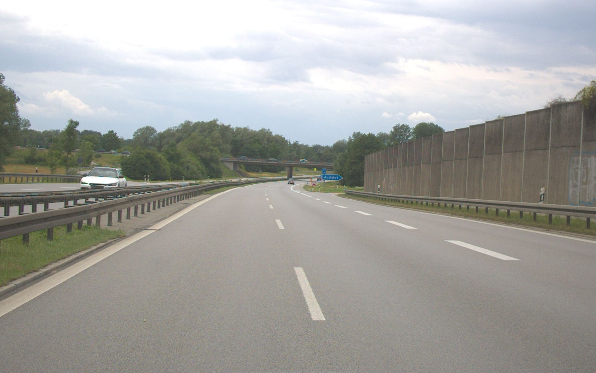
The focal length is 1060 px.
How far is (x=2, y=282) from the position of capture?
13.2 meters

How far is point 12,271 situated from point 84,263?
10.6ft

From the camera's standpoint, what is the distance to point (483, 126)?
55.5 metres

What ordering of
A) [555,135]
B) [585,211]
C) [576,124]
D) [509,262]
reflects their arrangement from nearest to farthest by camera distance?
[509,262], [585,211], [576,124], [555,135]

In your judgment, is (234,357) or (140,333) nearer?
(234,357)

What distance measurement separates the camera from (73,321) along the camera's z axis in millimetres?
10916

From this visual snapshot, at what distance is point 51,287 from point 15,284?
67 centimetres

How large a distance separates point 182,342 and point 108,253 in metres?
9.94

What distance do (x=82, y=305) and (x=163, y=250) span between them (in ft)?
28.0

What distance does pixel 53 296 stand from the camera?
42.8ft

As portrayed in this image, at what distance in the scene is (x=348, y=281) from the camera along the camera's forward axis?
50.2 feet

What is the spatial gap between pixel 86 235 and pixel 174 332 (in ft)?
39.1

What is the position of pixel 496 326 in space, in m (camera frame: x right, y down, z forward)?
(2.06, 1.46, 10.90)

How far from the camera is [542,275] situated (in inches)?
665

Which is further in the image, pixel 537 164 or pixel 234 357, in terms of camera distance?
pixel 537 164

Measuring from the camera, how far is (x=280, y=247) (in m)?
22.2

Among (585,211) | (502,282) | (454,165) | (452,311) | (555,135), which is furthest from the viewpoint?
(454,165)

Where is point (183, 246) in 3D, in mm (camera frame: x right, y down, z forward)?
(-2313, 1307, 21974)

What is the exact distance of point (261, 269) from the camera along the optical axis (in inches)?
673

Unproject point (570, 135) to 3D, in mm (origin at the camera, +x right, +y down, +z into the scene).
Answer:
(10148, -1728, 39397)

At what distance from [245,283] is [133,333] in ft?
15.7

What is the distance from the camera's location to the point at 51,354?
8938 mm

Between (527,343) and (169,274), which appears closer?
(527,343)
